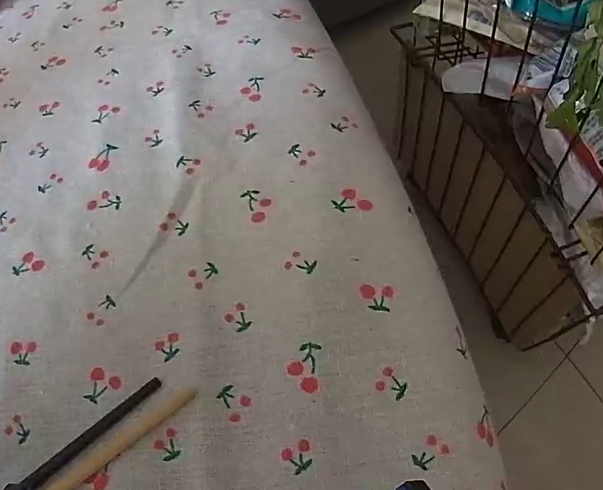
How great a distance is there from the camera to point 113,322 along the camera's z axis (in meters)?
0.194

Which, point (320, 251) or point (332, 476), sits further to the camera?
point (320, 251)

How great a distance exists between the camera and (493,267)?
1.459ft

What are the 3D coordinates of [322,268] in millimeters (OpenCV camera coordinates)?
(8, 9, 201)

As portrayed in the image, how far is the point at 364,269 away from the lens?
0.659 feet

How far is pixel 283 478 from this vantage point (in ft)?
0.521

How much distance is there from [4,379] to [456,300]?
18.14 inches

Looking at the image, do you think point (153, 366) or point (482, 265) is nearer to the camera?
point (153, 366)

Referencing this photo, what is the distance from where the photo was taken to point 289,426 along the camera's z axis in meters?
0.169

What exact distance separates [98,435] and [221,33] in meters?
0.237

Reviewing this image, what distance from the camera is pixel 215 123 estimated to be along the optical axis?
0.248 m

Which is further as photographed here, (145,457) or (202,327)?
(202,327)

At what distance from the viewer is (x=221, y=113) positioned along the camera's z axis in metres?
0.252

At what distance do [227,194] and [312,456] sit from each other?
11.9cm

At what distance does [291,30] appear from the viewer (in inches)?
11.24

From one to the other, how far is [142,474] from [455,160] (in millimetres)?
378

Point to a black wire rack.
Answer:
(501, 238)

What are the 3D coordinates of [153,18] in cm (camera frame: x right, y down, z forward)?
(-9.0, -15.5, 30.2)
